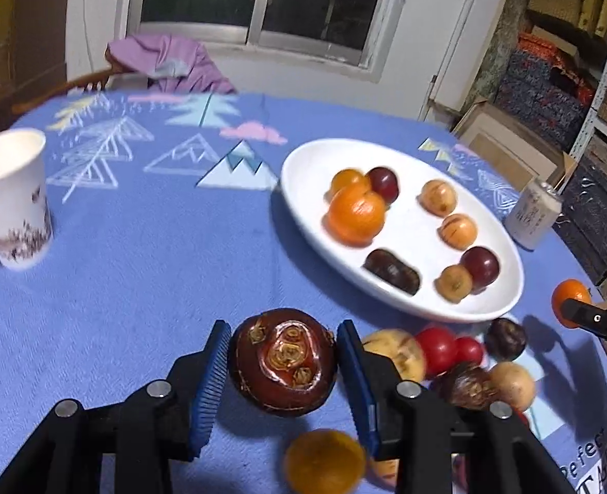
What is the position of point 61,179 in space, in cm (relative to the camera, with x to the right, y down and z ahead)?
(-23.7, -6.8, 24.0)

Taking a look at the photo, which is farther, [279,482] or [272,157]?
[272,157]

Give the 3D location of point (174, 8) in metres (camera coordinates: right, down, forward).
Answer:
(-0.527, -1.027, 0.988)

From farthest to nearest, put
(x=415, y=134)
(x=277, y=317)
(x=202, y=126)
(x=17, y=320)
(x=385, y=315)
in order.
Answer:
(x=415, y=134), (x=202, y=126), (x=385, y=315), (x=17, y=320), (x=277, y=317)

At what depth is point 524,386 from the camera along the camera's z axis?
0.16 metres

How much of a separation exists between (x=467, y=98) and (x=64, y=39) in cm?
188.5

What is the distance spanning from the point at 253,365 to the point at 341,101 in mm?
1432

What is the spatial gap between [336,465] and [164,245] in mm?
184

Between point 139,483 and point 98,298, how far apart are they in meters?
0.16

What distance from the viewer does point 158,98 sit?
16.35 inches

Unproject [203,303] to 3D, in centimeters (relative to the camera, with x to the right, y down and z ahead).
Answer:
(-6.3, 3.5, 19.1)

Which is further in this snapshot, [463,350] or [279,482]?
[463,350]

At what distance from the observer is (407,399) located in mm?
72

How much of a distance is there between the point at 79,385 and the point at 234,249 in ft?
0.47

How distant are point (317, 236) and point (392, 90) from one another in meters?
1.41

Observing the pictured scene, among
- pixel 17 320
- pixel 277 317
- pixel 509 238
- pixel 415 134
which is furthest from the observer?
pixel 415 134

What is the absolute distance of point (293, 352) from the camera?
0.10 metres

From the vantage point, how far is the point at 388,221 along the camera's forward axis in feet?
1.00

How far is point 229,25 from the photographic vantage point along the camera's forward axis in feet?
3.62

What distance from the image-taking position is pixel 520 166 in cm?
108.1

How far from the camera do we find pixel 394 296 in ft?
0.62

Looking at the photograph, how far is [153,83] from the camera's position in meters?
0.86

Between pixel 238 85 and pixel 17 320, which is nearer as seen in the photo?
pixel 17 320
